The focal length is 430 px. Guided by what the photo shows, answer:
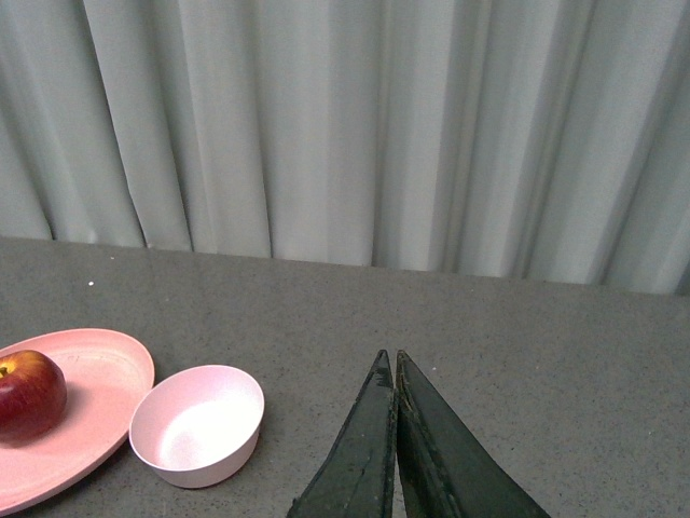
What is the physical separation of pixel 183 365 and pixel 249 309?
0.13 meters

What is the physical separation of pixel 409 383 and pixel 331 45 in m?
0.55

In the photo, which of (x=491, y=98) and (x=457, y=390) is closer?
(x=457, y=390)

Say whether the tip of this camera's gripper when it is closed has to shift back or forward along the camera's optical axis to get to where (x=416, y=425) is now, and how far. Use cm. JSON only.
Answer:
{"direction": "back", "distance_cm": 2.5}

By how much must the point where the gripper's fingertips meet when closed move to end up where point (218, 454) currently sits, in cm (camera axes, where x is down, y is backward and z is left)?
(15.6, -29.8, 12.7)

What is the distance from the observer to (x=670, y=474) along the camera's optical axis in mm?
389

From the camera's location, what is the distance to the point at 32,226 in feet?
2.57

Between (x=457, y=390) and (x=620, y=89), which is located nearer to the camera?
(x=457, y=390)

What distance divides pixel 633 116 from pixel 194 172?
63.3 cm

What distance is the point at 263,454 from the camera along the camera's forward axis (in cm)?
40.9

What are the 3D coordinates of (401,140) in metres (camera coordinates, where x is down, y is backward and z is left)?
(-0.182, -0.633, -0.083)

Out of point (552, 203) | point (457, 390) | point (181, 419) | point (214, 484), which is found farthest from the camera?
point (552, 203)

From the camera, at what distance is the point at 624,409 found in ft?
1.49

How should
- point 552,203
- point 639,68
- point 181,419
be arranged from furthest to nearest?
point 552,203, point 639,68, point 181,419

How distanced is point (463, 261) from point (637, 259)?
27.1 centimetres

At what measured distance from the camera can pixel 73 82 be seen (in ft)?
2.00

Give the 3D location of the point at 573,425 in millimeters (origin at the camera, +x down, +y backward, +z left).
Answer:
(166, -437, -233)

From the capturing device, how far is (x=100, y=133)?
25.65 inches

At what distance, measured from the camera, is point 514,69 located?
1.860ft

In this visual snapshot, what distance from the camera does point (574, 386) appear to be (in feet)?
1.58

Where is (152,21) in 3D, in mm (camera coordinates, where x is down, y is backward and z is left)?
(-330, -577, 262)

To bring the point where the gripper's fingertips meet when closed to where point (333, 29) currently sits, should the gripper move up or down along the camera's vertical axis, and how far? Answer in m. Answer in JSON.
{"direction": "up", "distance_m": 0.318}

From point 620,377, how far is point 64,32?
2.744 ft

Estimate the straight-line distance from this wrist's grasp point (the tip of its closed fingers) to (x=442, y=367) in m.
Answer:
0.44

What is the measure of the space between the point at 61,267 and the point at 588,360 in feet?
2.62

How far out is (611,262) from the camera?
27.97 inches
